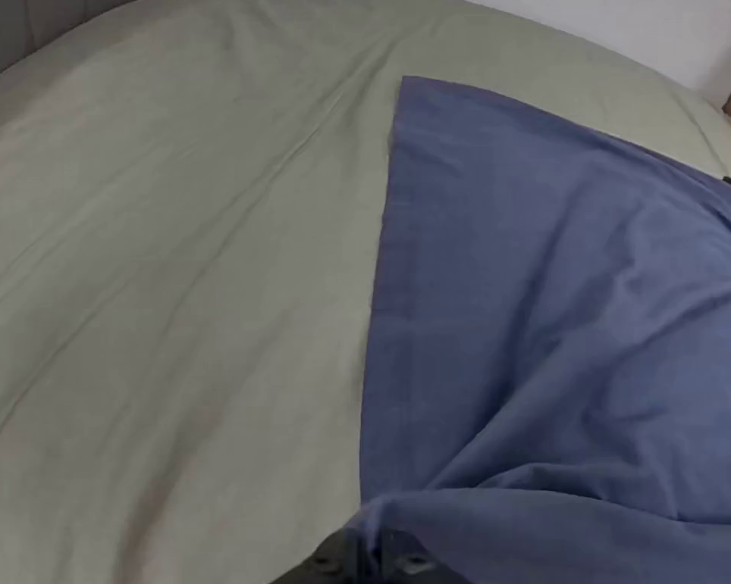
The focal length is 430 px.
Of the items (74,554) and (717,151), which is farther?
(717,151)

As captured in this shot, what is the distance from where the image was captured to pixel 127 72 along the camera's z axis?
1.315 feet

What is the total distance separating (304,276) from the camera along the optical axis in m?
0.22

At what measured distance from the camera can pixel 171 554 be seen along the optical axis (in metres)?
0.13

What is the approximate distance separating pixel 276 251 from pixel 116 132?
0.690 ft

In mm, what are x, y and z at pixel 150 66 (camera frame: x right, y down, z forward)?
(-237, -263, 412)

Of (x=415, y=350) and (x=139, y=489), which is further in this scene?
(x=415, y=350)

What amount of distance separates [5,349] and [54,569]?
0.390 ft

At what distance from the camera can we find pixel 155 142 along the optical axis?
300mm

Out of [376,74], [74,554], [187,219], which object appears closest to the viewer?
[74,554]

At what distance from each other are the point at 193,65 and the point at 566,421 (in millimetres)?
477

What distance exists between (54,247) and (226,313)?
131 mm

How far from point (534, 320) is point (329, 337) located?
0.11 metres

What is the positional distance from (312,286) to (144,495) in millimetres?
127

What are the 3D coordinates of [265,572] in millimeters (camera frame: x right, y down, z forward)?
(-37, 100, 130)

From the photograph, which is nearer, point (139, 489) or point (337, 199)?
point (139, 489)

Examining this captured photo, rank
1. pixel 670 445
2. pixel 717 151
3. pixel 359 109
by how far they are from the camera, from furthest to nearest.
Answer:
pixel 717 151 > pixel 359 109 > pixel 670 445

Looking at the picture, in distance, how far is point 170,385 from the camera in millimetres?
173

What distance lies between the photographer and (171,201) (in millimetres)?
254

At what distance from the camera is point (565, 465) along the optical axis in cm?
16.6

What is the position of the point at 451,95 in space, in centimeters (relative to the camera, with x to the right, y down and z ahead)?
(8.5, -20.1, 40.9)

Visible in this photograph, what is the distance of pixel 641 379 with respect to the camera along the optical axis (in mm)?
206

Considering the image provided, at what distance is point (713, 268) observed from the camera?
0.982 feet
